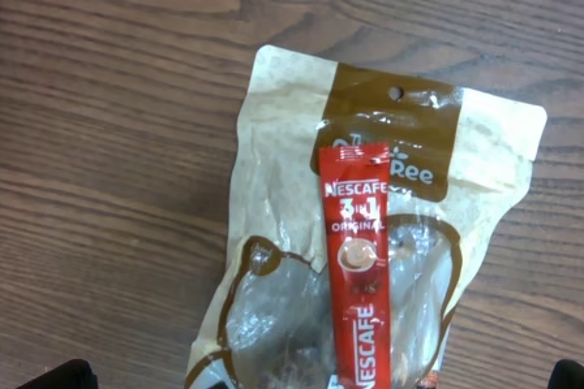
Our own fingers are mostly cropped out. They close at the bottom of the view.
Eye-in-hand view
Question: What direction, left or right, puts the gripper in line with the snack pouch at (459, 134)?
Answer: right

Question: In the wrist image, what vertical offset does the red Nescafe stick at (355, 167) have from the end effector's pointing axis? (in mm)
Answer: 13 up

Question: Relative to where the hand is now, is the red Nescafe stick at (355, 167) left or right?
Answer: right

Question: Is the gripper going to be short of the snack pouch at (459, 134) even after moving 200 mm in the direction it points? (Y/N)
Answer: N

